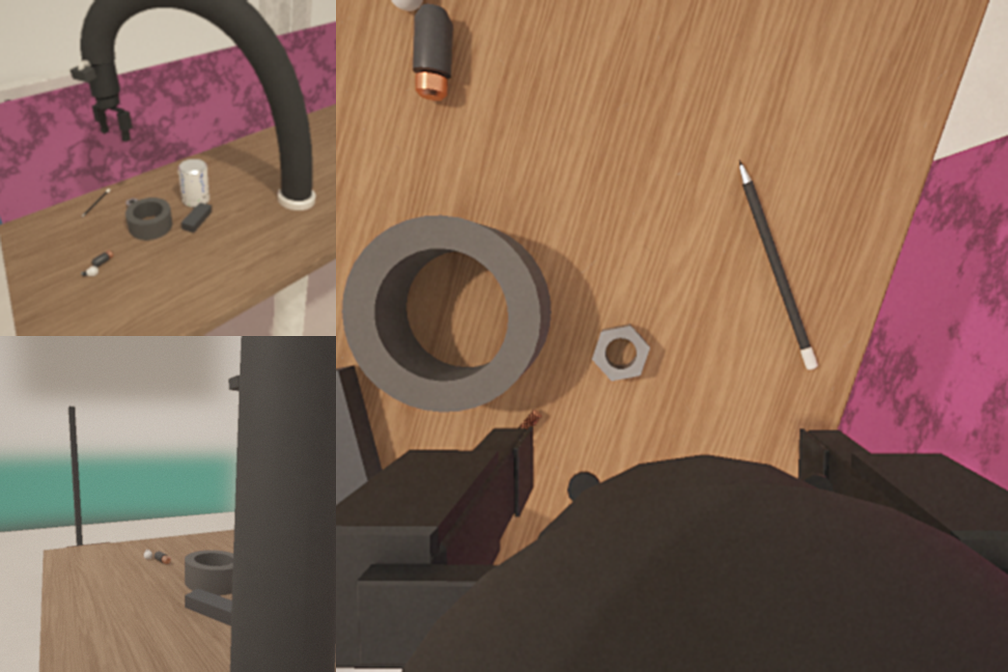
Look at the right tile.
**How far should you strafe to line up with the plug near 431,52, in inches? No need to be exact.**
5 in left.

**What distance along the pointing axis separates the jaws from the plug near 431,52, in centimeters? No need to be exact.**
18 cm.

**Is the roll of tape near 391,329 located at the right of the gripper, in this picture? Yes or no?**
No.

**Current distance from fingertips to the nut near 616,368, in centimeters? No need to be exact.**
19 cm.

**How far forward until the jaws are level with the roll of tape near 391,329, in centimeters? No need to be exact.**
18 cm.

